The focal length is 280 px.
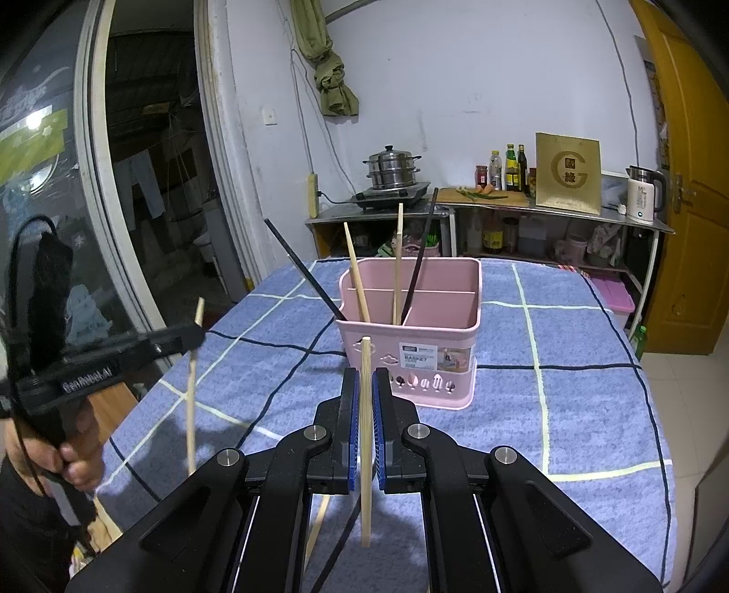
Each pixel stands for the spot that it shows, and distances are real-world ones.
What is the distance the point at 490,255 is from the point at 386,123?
98.8cm

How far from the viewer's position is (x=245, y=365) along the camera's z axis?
1.363ft

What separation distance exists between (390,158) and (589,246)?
3.751 feet

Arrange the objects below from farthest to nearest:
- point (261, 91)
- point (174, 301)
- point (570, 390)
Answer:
point (174, 301) → point (261, 91) → point (570, 390)

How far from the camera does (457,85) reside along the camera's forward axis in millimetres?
1116

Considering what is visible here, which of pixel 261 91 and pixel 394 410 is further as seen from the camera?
pixel 261 91

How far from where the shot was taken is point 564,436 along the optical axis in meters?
0.21

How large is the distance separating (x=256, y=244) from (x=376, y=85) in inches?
46.70

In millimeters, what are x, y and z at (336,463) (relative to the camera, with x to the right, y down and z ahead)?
(-7, 43, 69)

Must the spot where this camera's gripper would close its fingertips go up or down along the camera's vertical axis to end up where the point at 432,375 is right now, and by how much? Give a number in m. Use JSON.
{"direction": "down", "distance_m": 0.035}

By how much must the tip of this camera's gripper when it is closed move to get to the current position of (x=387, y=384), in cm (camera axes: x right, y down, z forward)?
(0.9, -0.6, -2.2)

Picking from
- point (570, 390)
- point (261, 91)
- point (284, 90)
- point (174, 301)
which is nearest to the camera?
point (570, 390)

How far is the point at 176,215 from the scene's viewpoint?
2.63 m

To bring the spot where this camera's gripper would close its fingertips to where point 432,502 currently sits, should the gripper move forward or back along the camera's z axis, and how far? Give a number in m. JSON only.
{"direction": "back", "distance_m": 0.075}

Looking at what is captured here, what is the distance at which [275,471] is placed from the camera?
0.06 meters

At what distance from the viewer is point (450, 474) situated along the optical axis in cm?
6.1

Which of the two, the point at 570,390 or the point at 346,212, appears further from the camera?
the point at 346,212

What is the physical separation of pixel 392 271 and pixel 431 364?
122mm

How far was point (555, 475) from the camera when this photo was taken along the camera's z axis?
18.2 cm

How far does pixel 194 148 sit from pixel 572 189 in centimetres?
318.4

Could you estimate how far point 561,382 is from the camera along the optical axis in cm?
27.2

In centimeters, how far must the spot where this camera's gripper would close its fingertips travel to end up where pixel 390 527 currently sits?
16.7

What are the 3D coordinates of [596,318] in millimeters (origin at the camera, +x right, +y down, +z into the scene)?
(391, 20, 347)

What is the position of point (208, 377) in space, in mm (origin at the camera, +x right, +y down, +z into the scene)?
(-255, 118, 405)

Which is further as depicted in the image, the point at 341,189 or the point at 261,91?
the point at 341,189

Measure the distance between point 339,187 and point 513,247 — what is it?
108.7 cm

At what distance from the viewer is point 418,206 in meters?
1.24
